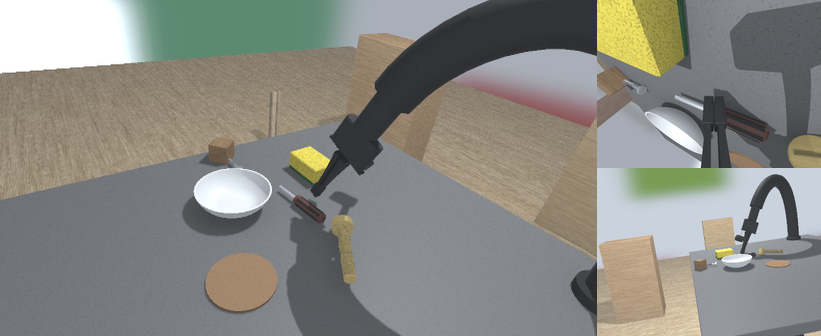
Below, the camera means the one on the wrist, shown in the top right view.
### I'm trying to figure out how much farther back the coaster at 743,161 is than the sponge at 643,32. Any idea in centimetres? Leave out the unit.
17.1

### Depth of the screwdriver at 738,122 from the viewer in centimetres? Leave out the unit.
11.3

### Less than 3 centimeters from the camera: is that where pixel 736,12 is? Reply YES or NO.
NO

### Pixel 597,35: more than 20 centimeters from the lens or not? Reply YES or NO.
NO

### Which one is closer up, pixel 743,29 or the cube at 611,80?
pixel 743,29

